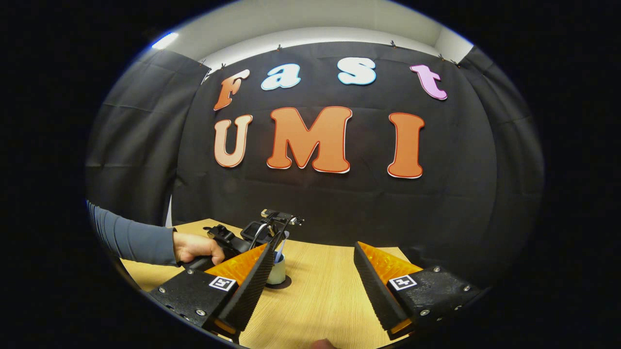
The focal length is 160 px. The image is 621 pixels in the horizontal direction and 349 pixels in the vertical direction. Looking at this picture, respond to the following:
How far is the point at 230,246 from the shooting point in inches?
10.83

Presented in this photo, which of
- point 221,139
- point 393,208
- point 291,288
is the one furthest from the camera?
point 221,139

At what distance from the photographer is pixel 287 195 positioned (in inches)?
26.04

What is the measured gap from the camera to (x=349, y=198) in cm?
59.4

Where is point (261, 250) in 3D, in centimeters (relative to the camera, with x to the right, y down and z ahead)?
(-4.9, 7.9, 13.0)

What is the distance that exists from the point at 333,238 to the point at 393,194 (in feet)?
1.08

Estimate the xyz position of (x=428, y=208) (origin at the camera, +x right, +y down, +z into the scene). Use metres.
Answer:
(0.493, 0.141, 0.508)

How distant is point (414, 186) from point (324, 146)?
1.342ft

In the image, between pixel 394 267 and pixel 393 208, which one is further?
pixel 393 208

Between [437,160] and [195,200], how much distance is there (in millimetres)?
1340

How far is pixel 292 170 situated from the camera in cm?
64.1

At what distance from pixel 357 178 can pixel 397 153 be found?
0.20 m

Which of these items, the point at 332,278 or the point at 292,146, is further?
the point at 292,146

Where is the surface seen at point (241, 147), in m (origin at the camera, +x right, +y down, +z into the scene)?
(-0.356, -0.178, 0.702)

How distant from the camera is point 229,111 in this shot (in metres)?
0.72

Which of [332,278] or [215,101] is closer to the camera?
[332,278]

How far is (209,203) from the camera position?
0.80m

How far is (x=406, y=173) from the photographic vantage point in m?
0.52

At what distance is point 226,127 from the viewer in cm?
72.6

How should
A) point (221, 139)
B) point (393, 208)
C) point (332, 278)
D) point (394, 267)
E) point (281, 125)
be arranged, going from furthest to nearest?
1. point (221, 139)
2. point (281, 125)
3. point (393, 208)
4. point (332, 278)
5. point (394, 267)

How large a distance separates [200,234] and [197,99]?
42.77 inches

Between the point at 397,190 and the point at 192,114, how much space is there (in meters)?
1.37

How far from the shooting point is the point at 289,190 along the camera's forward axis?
0.66 metres
